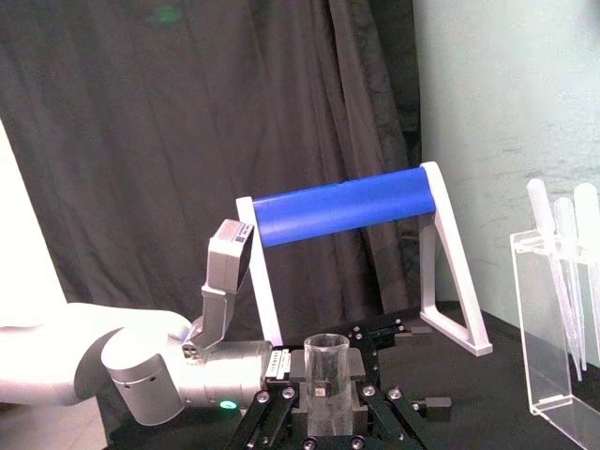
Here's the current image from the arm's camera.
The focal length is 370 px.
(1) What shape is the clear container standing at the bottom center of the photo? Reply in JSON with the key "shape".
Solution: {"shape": "cylinder"}
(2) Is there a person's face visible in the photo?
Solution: No, there isn't.
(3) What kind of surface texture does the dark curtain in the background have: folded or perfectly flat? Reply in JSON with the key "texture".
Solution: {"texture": "folded"}
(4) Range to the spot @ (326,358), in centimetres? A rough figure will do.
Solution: Maybe 14 centimeters.
